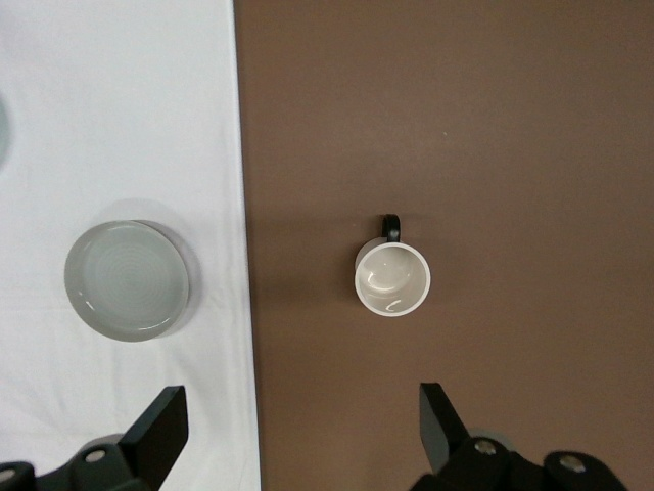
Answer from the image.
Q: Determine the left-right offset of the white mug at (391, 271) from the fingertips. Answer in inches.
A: That's 4.1 inches right.
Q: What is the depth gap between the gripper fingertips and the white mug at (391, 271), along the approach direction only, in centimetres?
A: Close to 41.1 centimetres.
